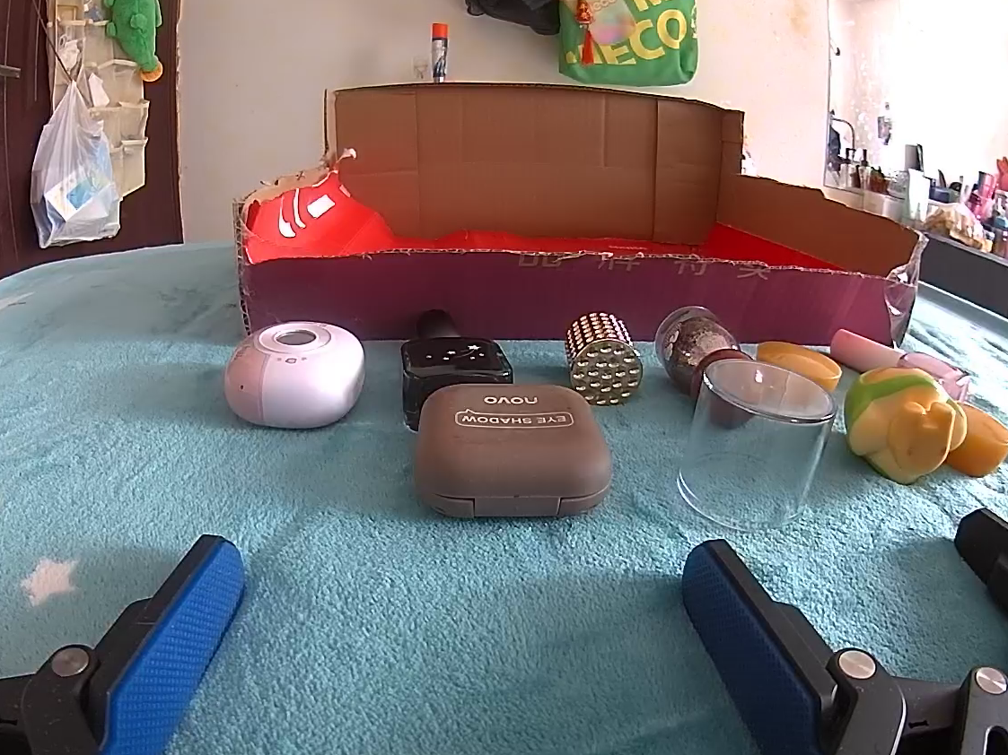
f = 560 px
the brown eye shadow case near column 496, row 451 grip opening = 4.6cm
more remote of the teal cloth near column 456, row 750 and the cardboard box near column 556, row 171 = The cardboard box
